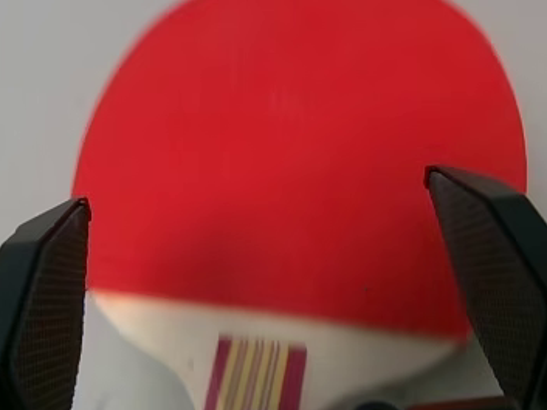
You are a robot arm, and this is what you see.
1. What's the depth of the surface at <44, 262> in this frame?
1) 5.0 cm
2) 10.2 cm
2) 10.2 cm
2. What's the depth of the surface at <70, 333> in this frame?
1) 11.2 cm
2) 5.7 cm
1) 11.2 cm
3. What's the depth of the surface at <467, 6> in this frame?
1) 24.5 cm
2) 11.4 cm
1) 24.5 cm
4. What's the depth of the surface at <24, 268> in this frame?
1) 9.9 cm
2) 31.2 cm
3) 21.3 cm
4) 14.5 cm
1) 9.9 cm
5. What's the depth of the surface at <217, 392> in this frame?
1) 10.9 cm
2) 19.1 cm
2) 19.1 cm
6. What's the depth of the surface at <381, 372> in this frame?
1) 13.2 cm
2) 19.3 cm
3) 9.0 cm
2) 19.3 cm
